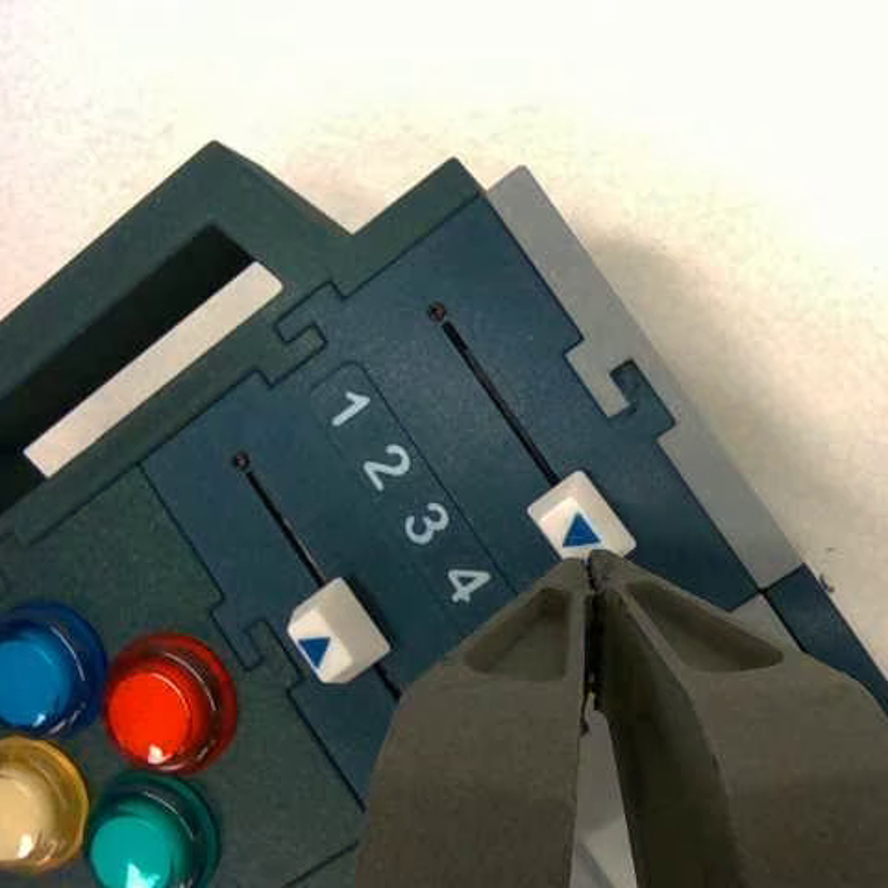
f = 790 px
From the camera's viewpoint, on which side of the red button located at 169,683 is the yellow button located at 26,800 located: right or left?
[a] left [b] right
[a]
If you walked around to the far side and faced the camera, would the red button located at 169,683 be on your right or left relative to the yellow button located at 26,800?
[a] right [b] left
[b]
